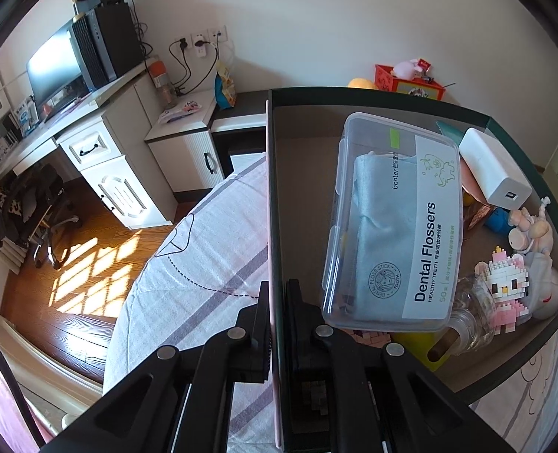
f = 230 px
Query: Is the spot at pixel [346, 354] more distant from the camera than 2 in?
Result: Yes.
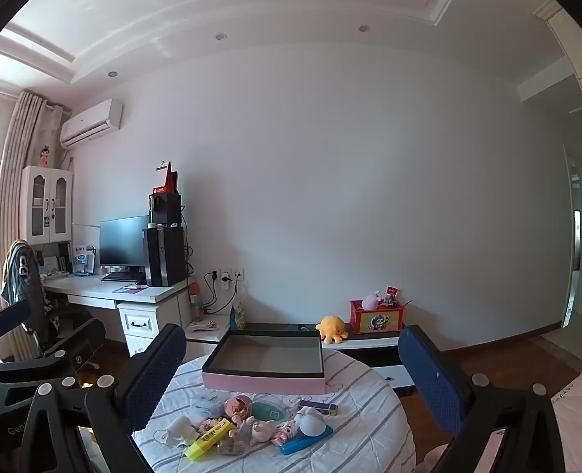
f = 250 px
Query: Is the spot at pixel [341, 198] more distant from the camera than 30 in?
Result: Yes.
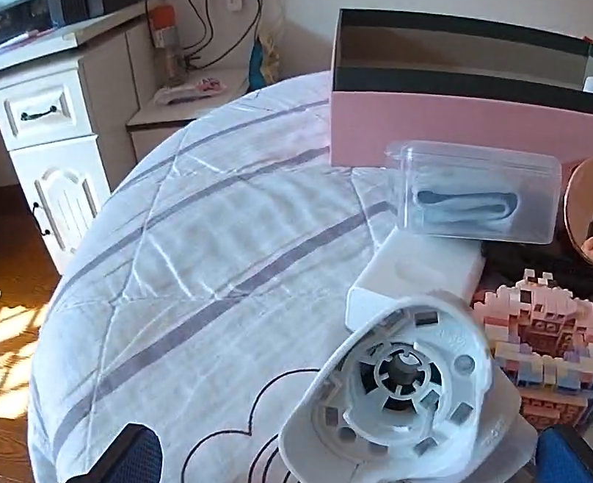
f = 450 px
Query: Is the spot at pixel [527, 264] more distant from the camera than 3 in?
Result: Yes.
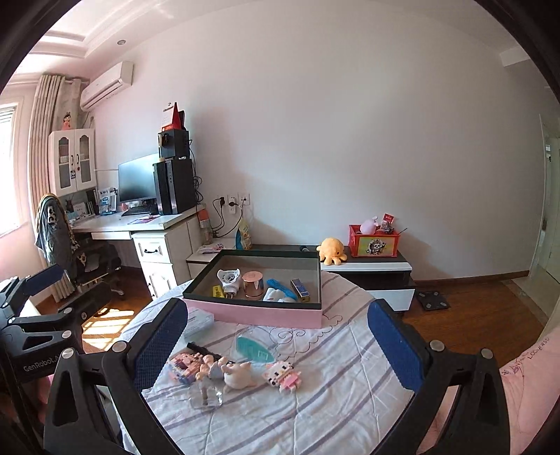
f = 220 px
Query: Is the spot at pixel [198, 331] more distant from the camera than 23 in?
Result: No.
